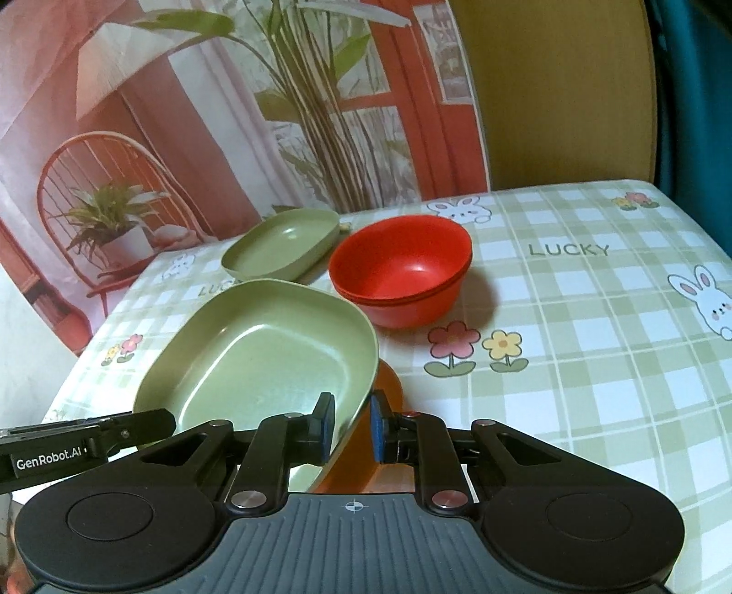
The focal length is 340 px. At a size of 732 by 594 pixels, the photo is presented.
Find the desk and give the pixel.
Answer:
(595, 366)

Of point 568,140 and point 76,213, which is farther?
point 76,213

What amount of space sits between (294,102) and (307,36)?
10.3cm

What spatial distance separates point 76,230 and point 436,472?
2.781 ft

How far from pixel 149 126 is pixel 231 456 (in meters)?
0.579

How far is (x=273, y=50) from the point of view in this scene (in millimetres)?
349

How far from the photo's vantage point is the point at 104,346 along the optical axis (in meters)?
0.435

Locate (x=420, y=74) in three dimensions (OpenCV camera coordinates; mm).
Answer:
(92, -324, 360)

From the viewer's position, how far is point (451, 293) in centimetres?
24.5

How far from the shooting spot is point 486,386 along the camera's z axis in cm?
22.4

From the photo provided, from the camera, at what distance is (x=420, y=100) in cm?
38.8

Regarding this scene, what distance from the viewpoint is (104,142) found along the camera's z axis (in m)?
0.434

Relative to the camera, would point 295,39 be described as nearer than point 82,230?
Yes

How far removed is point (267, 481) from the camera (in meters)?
0.062

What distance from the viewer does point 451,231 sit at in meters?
0.276

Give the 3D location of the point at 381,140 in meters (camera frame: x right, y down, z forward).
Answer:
(0.044, -0.257, 0.441)

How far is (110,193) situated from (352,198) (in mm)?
482

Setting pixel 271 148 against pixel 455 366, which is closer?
pixel 455 366
